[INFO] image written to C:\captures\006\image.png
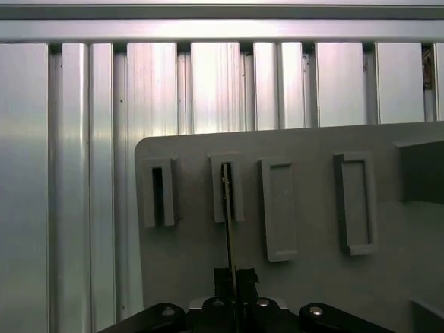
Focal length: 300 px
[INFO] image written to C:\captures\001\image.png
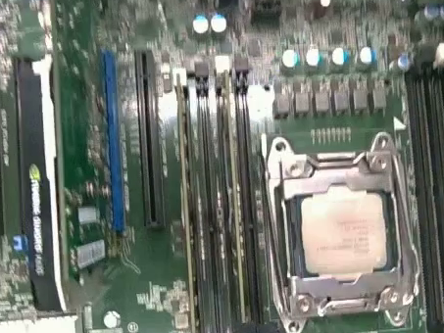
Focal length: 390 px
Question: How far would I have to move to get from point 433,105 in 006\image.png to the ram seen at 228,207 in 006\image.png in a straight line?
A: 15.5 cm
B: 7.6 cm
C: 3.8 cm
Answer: A

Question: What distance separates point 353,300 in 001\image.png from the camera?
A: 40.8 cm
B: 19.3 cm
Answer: B

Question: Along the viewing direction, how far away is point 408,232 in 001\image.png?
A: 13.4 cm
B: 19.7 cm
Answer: B

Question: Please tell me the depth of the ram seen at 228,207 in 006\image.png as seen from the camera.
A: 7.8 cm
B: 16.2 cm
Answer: B

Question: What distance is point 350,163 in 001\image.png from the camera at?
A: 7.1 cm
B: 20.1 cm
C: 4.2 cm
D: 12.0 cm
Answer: B

